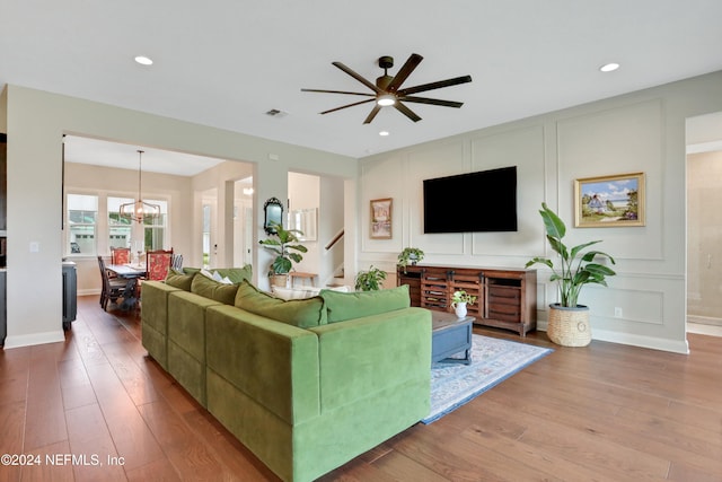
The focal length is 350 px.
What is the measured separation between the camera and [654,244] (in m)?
3.96

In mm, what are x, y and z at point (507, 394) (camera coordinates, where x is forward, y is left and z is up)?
(2752, -1137, -1194)

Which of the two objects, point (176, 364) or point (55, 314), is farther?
point (55, 314)

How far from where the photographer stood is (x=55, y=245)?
4094 millimetres

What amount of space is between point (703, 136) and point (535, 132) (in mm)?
1979

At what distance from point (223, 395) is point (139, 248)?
821cm

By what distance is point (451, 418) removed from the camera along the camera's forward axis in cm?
237

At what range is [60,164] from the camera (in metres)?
4.15

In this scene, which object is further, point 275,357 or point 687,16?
point 687,16

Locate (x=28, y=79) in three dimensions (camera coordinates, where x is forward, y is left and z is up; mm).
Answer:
(3754, 3527, 1712)

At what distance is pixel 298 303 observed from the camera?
1.88 m

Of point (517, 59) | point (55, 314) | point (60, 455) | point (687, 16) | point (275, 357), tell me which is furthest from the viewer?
point (55, 314)

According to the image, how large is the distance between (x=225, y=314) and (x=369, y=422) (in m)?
1.03

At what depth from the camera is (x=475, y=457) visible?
194 cm

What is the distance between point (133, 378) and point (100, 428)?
0.84 meters

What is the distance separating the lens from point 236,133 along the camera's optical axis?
556 centimetres

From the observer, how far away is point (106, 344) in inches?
156

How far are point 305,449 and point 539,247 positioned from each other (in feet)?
14.0

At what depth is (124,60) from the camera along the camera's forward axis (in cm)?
335

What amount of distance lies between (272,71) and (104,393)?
319 cm

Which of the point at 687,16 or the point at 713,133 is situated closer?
the point at 687,16

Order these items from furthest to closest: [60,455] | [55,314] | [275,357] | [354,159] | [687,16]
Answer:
[354,159] → [55,314] → [687,16] → [60,455] → [275,357]

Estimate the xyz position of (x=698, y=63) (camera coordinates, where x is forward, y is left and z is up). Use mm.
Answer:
(3422, -3269, 1714)
